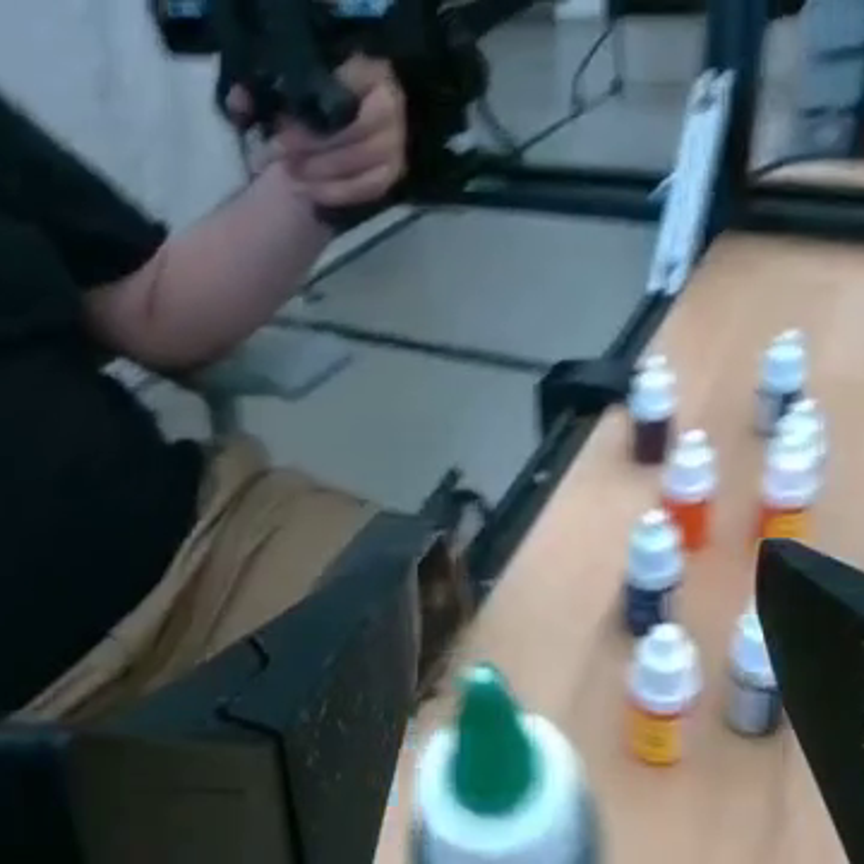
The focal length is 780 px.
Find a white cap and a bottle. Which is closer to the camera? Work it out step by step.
White cap: pixel (666, 663), depth: about 21.5 cm
Bottle: pixel (505, 812), depth: about 12.2 cm
Depths: 12.2 < 21.5
Closer to the camera: bottle
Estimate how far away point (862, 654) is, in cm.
8.0
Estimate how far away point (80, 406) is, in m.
0.572
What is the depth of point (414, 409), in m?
1.881
